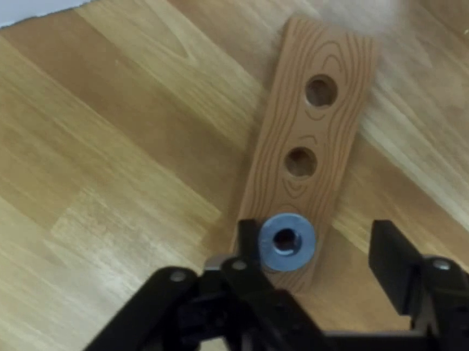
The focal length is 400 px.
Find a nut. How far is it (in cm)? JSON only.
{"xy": [286, 262], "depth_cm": 17.5}
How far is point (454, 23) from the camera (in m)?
0.172
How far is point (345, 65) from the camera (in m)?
0.165
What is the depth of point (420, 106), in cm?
17.8
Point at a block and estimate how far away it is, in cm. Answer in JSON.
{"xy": [311, 127], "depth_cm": 16.9}
